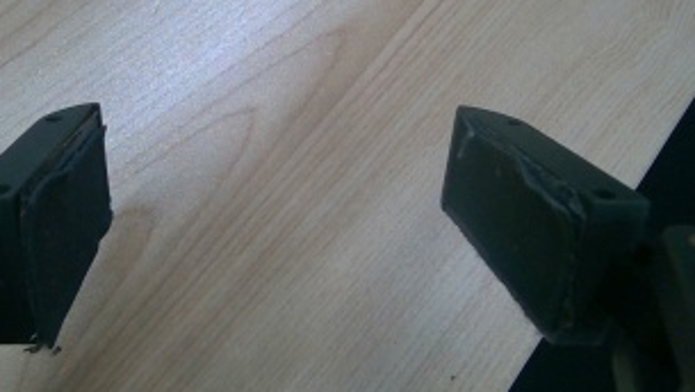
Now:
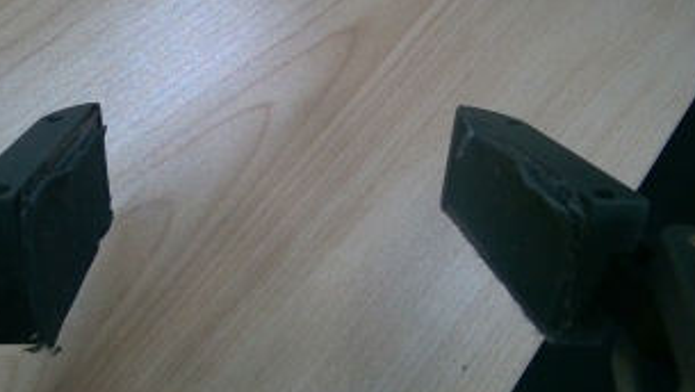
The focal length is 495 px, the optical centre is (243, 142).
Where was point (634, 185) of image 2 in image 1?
[633, 185]
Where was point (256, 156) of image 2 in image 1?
[240, 161]
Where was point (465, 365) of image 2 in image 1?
[454, 375]
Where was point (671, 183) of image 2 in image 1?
[668, 186]
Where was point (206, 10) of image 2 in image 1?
[189, 12]
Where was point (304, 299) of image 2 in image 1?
[288, 308]
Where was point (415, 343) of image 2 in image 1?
[403, 352]
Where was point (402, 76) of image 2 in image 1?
[391, 78]
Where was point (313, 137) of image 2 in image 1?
[299, 142]
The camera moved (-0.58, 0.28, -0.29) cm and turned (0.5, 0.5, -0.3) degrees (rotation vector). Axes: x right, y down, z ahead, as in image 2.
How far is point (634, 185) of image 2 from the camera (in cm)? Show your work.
Same point in image 1: (633, 185)
Lens distortion: small
Without the rotation = (633, 185) rotated by (-0.5, -0.5, 0.3) degrees = (626, 191)
Shift in x = 626 - 634 = -8 px, too small to triangulate
Depth by eye ≈ 15.7 cm
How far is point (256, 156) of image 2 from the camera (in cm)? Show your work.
Same point in image 1: (240, 161)
Lens distortion: small
Without the rotation = (240, 161) rotated by (-0.5, -0.5, 0.3) degrees = (236, 165)
Shift in x = 236 - 256 = -20 px
Pixels from centre = 236 - 243 = -7 px
Depth = (focal length × move right - pixels from centre × move ahead) / shift = (495 × (-0.58) - (-7) × (-0.29)) / (-20) = (-287.1 - 2.03) / (-20) = -289.13 / (-20) = 14.5 cm
